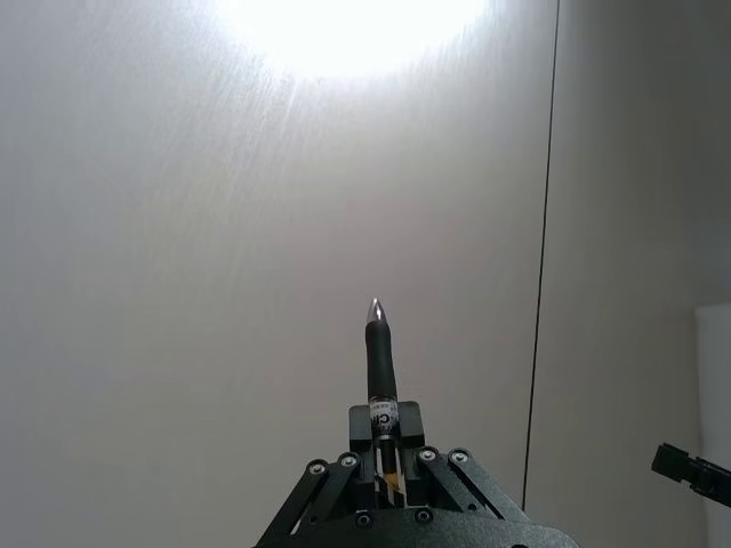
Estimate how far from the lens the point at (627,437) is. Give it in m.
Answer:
0.657 meters
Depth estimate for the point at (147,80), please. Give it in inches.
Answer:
15.9 inches
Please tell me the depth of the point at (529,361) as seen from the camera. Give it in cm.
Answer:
58.6 centimeters
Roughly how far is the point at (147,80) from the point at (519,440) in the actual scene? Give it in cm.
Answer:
55.8 centimeters
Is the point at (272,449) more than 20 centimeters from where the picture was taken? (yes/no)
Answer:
yes
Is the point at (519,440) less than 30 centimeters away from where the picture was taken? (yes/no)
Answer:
no
